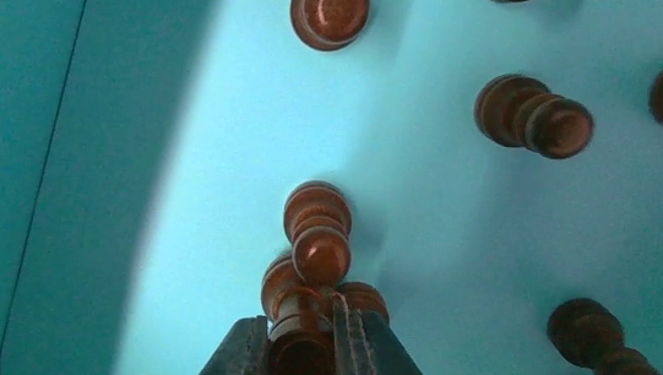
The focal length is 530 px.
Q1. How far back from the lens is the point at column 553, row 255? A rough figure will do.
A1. 13 centimetres

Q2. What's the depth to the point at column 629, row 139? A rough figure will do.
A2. 12 centimetres

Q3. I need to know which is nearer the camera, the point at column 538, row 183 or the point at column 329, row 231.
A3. the point at column 329, row 231

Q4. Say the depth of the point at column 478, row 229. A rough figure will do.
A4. 12 centimetres

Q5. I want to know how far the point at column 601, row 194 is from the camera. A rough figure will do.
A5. 12 centimetres

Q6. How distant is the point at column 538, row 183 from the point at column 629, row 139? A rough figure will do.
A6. 2 centimetres

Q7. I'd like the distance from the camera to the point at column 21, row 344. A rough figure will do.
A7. 12 centimetres

